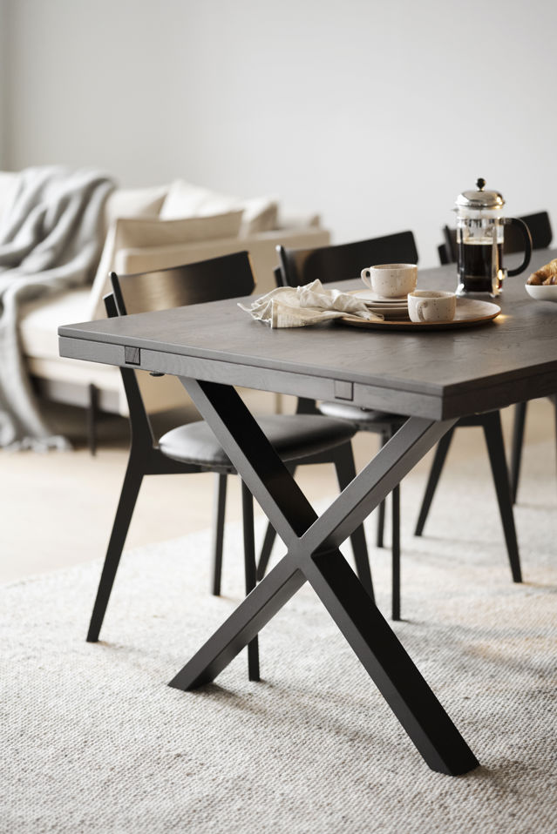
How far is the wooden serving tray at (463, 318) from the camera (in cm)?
386.7
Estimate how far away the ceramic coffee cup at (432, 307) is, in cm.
375.2
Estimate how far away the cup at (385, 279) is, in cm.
386.2
